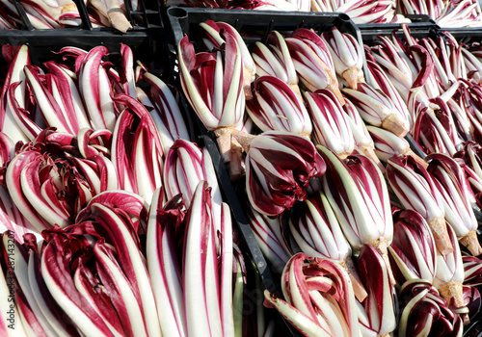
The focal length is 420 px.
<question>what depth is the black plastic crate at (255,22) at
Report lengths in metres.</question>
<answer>~0.689 m</answer>
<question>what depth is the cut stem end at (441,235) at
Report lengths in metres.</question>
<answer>~0.531 m</answer>
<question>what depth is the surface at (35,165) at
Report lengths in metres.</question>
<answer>~0.461 m</answer>
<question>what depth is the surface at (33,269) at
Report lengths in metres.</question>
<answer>~0.402 m</answer>
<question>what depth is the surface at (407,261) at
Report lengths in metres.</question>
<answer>~0.519 m</answer>
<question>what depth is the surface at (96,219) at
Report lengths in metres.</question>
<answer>~0.428 m</answer>
